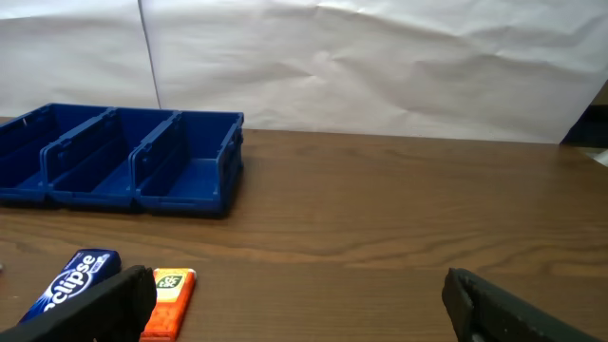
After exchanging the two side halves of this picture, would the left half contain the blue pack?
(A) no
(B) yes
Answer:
(A) no
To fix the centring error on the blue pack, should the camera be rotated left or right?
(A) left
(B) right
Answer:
(A) left
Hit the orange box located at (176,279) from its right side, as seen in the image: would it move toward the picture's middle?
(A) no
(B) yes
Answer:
(A) no
